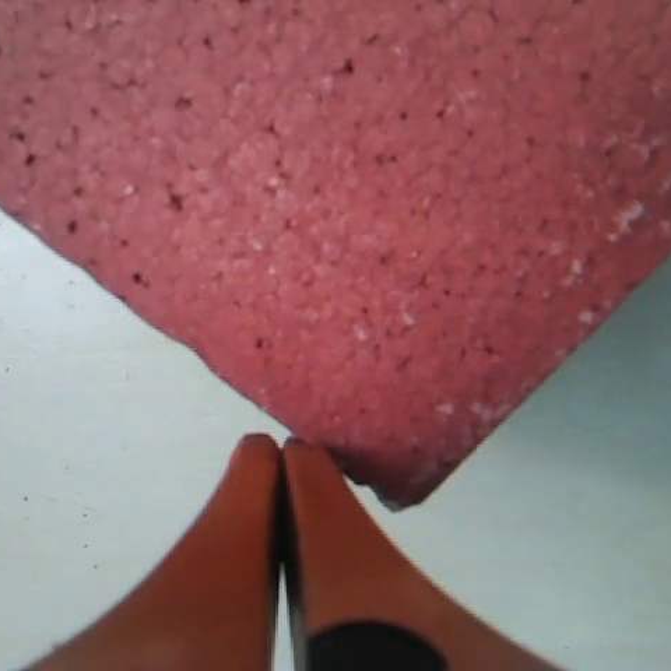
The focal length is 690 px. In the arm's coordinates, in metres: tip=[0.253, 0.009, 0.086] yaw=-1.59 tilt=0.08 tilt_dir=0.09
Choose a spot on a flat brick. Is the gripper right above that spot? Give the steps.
Flat brick: pixel (316, 210)
Spot straight below the gripper: (281, 323)
Error right in the picture: about 0.005 m
Error up in the picture: about 0.047 m
Picture right, in the arm's axes = (cos(yaw), sin(yaw)) = (cos(-1.59), sin(-1.59)) = (-0.019, -1.000)
Picture up, in the arm's axes = (-sin(yaw), cos(yaw)) = (1.000, -0.019)
Move = error right * picture right + error up * picture up = 0.005 * (-0.019, -1.000) + 0.047 * (1.000, -0.019) = (0.047, -0.006) m
New position = tip + move = (0.253, 0.009) + (0.047, -0.006) = (0.300, 0.003) m
Length of the move = sqrt(0.047^2 + (-0.006)^2) = 0.047 m
Lined up (within 0.02 m)? 0.047 >= 0.02, so no
